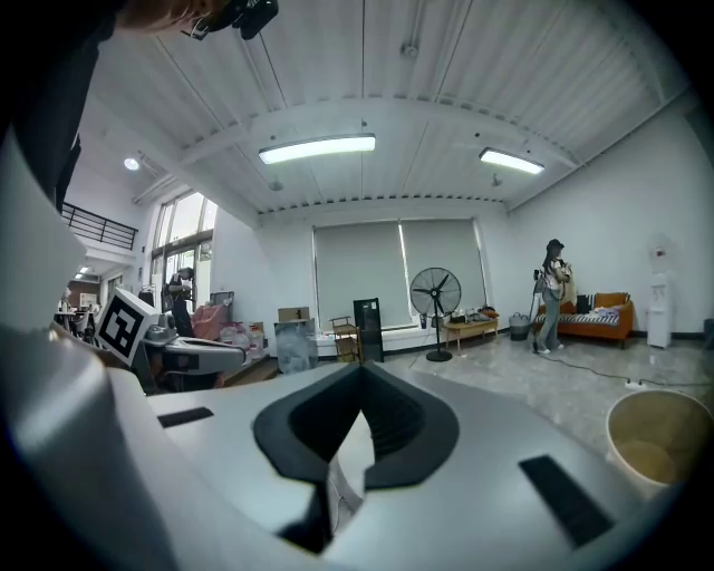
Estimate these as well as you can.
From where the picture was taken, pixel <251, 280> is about 3.06 metres away.
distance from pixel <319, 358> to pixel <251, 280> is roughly 2.06 metres
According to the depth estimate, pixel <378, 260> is 3.27 metres from the camera.
